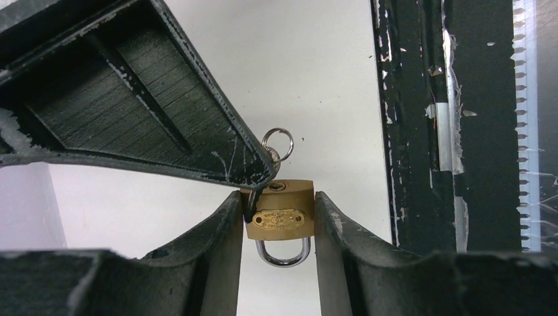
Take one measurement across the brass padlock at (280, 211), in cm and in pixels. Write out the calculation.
Physical span: about 2.9 cm
Opposite edges: (280, 180), (280, 239)
Span in the image = 239 - 180 = 59 px
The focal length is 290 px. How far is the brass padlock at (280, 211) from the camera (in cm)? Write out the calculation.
Depth = focal length * physical span / span in the image = 290 * 2.9 / 59 = 14.3 cm
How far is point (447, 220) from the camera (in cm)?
29.6
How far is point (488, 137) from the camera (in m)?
0.267
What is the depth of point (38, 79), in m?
0.087
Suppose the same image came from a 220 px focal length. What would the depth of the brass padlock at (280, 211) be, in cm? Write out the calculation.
Depth = focal length * physical span / span in the image = 220 * 2.9 / 59 = 10.8 cm
